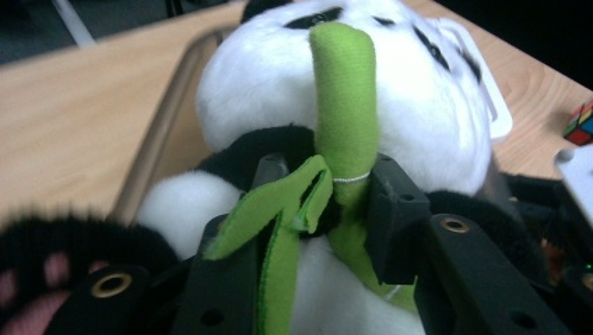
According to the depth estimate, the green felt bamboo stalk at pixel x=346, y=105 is 0.07m from the camera.
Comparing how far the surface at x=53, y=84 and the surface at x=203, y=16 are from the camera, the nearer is the surface at x=53, y=84.
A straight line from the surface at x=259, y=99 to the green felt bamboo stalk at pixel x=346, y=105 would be 0.04m long.
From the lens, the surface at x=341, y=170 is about 0.08m away.
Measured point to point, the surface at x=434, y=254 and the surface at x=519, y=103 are 0.41m apart.
